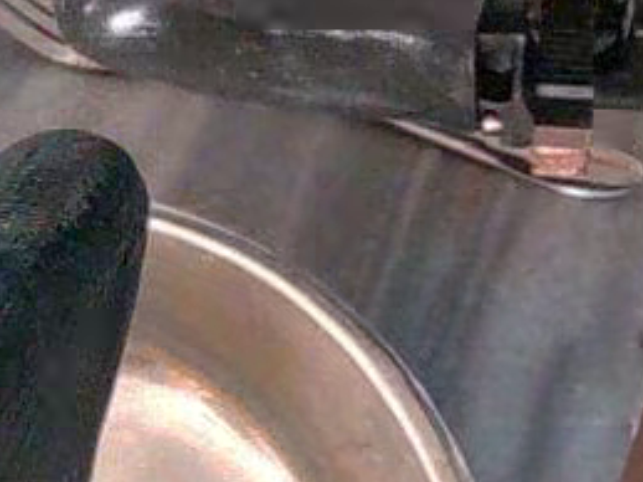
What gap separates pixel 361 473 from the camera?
16.2cm

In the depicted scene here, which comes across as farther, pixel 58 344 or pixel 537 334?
pixel 537 334

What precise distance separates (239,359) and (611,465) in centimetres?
6.9

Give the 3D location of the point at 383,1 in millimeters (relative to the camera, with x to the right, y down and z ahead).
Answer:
(10, -36, 150)

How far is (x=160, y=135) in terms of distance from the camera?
228mm

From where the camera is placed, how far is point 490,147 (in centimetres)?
22.6

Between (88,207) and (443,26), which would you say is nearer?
(88,207)

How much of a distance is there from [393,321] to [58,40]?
11.3 cm

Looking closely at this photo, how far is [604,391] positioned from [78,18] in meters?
0.117

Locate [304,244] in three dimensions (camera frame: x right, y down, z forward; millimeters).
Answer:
(-3, 1, 209)

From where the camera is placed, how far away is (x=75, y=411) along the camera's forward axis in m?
0.085

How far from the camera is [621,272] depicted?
205mm

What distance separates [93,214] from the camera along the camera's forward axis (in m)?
0.089

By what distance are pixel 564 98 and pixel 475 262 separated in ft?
0.190

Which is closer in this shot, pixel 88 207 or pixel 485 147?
pixel 88 207

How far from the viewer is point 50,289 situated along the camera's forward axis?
0.078 meters

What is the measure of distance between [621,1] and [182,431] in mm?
100

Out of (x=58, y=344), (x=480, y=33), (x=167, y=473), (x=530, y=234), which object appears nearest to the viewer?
(x=58, y=344)

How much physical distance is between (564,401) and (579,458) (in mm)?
11

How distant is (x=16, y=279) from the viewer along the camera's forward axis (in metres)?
0.076

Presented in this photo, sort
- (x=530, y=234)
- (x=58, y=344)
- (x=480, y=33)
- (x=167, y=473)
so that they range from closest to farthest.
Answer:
(x=58, y=344) < (x=480, y=33) < (x=167, y=473) < (x=530, y=234)

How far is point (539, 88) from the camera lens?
154 millimetres

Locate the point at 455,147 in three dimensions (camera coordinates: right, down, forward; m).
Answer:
(0.031, -0.021, 0.226)
